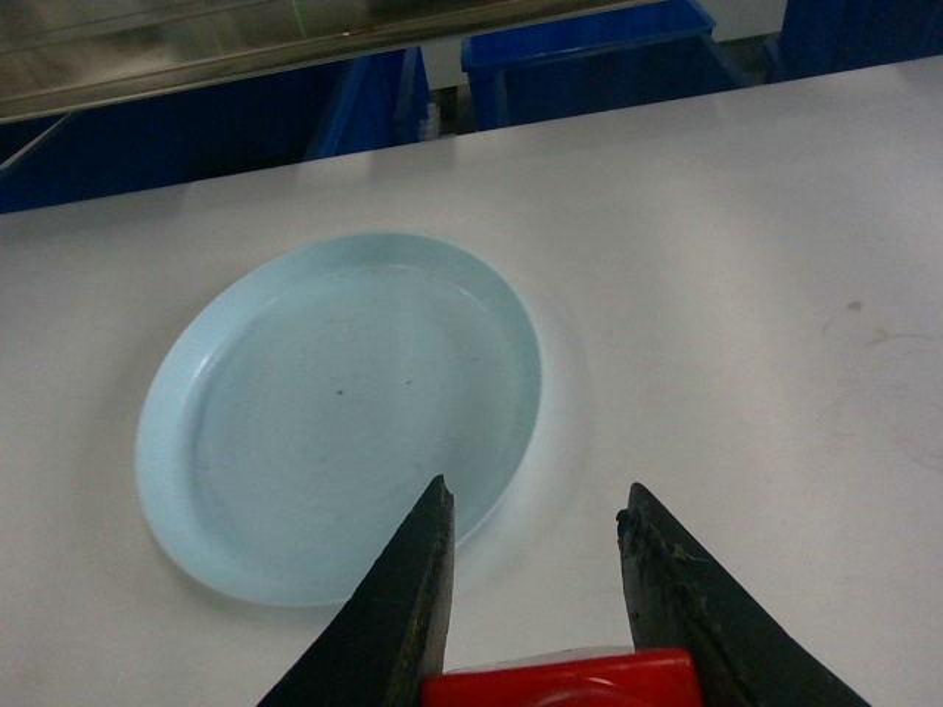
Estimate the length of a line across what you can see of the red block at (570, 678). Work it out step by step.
Physical span ≈ 3.0 cm
Edge pixels: (432, 678), (696, 678)
Apparent span = 696 - 432 = 264 px
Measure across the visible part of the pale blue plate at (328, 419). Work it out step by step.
Physical span ≈ 18.4 cm
Edge pixels: (143, 510), (531, 321)
Apparent span = √((531 - 143)² + (510 - 321)²) = 432 px
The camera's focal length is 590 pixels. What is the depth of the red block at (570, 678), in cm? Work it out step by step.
Distance from the camera = focal length × physical span / apparent span = 590 × 3.0 / 264 = 6.7 cm
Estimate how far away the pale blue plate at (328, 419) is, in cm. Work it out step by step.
Distance from the camera = focal length × physical span / apparent span = 590 × 18.4 / 432 = 25.1 cm
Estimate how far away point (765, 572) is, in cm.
21.2
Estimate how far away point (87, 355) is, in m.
0.324
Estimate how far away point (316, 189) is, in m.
0.376
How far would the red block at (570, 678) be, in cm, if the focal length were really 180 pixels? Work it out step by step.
Distance from the camera = focal length × physical span / apparent span = 180 × 3.0 / 264 = 2.0 cm
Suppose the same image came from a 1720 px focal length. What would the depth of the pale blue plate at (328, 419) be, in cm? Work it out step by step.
Distance from the camera = focal length × physical span / apparent span = 1720 × 18.4 / 432 = 73.3 cm
